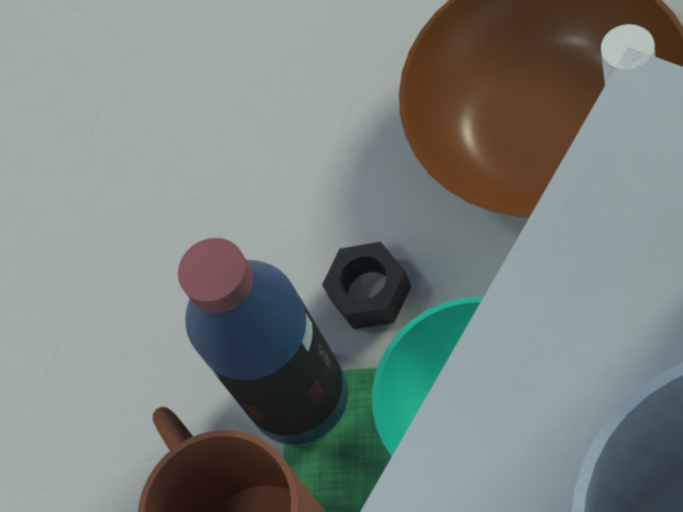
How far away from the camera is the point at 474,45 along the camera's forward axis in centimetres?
85.7

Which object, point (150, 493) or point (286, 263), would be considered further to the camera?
point (286, 263)

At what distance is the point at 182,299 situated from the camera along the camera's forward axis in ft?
2.78

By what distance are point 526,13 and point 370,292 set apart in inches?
7.03

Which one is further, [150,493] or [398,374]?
[398,374]

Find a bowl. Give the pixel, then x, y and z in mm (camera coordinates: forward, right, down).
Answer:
(513, 89), at (855, 95, -91)

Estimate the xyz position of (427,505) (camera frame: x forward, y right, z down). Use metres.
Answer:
(0.467, 0.026, 0.075)

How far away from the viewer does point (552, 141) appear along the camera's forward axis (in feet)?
2.75

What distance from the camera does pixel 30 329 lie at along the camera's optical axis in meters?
0.86

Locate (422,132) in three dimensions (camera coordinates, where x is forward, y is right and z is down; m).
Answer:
(0.827, 0.043, -0.066)

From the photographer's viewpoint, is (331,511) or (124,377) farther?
(124,377)

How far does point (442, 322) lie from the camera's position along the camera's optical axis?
785 mm

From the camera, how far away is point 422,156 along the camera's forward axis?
0.81 m

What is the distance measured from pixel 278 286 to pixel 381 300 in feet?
0.37

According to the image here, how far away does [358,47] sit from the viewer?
89.4cm

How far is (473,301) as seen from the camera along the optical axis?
0.78m

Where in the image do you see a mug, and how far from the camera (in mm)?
(220, 473), 761 mm

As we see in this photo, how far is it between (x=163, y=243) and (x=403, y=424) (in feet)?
0.60

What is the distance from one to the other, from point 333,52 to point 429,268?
0.497 feet
